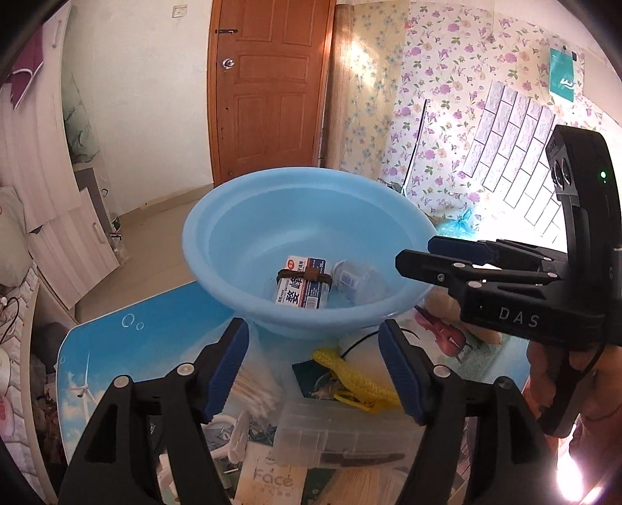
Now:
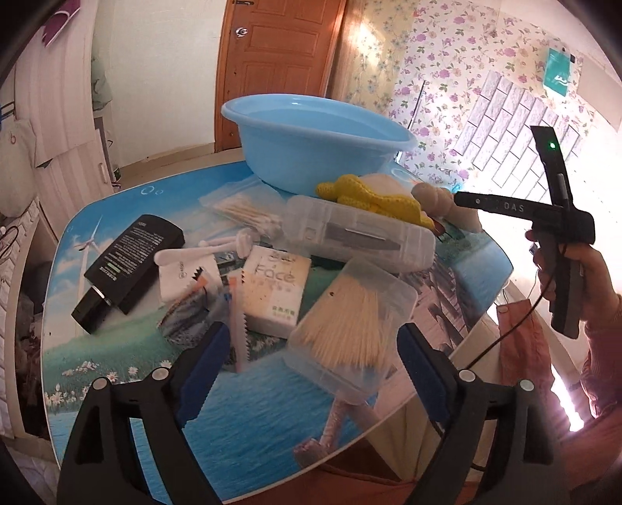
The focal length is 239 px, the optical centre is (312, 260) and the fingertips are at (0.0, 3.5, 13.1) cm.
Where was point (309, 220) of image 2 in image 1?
[304, 448]
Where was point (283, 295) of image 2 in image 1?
[283, 500]
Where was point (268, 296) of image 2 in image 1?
[269, 501]
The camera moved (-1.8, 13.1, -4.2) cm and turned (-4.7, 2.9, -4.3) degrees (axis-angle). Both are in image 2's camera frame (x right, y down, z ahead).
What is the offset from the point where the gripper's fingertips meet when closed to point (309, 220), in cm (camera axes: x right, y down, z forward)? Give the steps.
Same point in image 1: (304, 448)
Lens distortion: too large to triangulate
Depth by eye ≈ 16.0 cm
Right of the camera = (x - centre x) * depth / focal length = (309 - 312) * 16.0 / 239 = -0.2 cm
Down from the camera = (y - centre y) * depth / focal length = (220 - 260) * 16.0 / 239 = -2.7 cm
Offset = (right, down, depth) - fingertips = (-0.2, -2.7, 16.0) - (0.0, 3.5, 13.1) = (-0.2, -6.2, 2.9) cm
Between the fingers? no
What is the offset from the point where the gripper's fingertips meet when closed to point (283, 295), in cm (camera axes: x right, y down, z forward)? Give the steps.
Same point in image 1: (283, 500)
Lens distortion: too large to triangulate
Depth by eye ≈ 15.3 cm
Right of the camera = (x - centre x) * depth / focal length = (283 - 312) * 15.3 / 239 = -1.9 cm
Down from the camera = (y - centre y) * depth / focal length = (295 - 260) * 15.3 / 239 = 2.2 cm
Offset = (right, down, depth) - fingertips = (-1.9, 2.2, 15.3) - (0.0, 3.5, 13.1) = (-1.9, -1.3, 2.2) cm
Between the fingers? no
